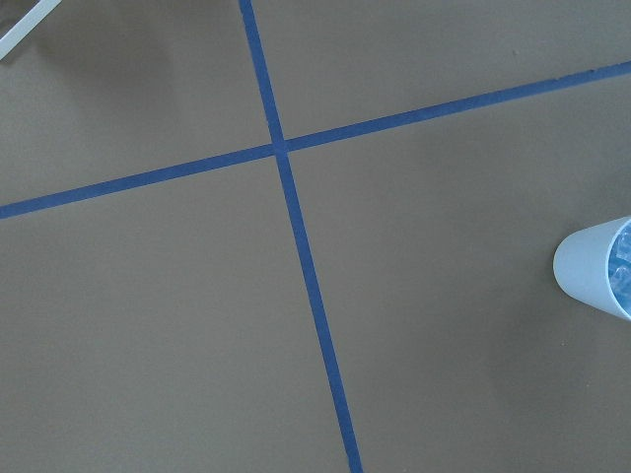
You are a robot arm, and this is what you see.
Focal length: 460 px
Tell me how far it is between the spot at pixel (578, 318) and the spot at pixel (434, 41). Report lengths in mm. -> Roughly 253 mm.
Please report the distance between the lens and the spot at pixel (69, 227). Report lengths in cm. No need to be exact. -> 36 cm.
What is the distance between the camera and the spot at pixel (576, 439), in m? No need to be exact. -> Looks like 0.37 m.
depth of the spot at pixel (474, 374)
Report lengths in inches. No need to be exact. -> Looks like 14 in.
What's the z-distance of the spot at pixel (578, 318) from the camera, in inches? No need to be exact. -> It's about 15 in away.
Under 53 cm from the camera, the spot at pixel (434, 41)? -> Yes
